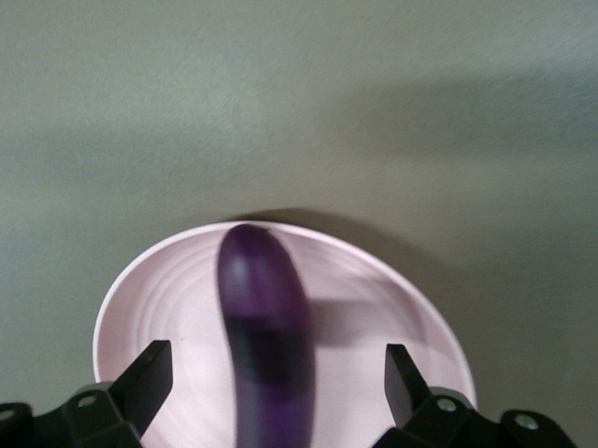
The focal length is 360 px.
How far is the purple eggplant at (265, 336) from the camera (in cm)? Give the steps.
Actual span ≈ 3.3 cm
Opposite edges: (229, 341), (311, 331)
Apparent span = √((311 − 229)² + (341 − 331)²) = 83 px
Distance from the camera = focal length × actual span ÷ apparent span = 360 × 3.3 ÷ 83 = 14.3 cm
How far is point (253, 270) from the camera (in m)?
0.132
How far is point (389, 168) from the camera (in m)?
0.159
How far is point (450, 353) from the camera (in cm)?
15.7
